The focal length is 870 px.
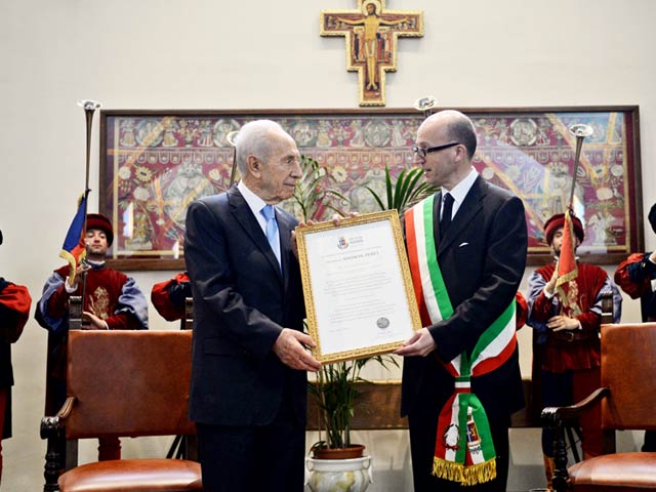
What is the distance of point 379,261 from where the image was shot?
2779 millimetres

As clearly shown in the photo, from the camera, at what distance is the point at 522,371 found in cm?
539

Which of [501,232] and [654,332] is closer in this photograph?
[501,232]

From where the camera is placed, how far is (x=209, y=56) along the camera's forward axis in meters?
5.63

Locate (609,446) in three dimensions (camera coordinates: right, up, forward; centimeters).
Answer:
(106, -75, 326)

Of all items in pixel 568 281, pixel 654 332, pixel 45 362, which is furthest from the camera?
pixel 45 362

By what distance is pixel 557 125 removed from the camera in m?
5.58

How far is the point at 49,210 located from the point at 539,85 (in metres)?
3.25

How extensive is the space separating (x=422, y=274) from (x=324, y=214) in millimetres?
2749

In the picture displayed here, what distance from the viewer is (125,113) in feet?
18.1

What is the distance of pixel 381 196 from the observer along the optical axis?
5465 millimetres

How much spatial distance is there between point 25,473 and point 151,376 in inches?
99.6

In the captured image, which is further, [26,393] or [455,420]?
[26,393]

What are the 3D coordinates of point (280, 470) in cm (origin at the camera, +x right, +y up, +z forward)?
(-14, -67, 258)

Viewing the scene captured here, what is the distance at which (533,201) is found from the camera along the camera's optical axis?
5.51 metres

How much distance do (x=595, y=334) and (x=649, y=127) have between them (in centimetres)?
164

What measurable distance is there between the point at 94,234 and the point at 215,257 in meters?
2.62

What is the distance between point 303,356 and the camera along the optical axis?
250 centimetres

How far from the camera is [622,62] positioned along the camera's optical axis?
565cm

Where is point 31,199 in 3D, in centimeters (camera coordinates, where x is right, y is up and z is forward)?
(-188, 30, 550)

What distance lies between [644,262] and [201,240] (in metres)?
2.98

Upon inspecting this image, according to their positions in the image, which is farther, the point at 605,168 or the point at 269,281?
the point at 605,168

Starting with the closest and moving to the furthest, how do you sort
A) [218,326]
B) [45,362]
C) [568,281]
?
[218,326] < [568,281] < [45,362]
